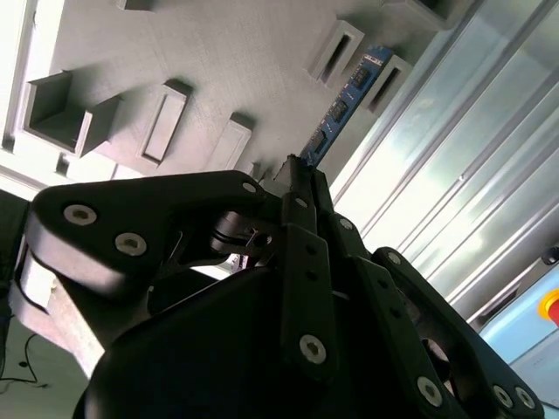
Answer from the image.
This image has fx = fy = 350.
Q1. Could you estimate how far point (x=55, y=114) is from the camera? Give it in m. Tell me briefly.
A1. Along the camera's viewing axis, point (x=55, y=114) is 0.228 m out.

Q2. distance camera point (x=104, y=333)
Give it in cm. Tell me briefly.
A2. Relative to the camera, point (x=104, y=333) sits at a depth of 6.6 cm.

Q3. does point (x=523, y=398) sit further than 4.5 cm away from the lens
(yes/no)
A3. Yes.

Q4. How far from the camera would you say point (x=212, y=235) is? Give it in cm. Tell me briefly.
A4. The depth of point (x=212, y=235) is 11.1 cm.

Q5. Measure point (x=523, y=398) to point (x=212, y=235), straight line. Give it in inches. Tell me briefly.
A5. Point (x=523, y=398) and point (x=212, y=235) are 3.7 in apart.

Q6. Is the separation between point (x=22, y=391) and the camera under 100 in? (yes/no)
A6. Yes.

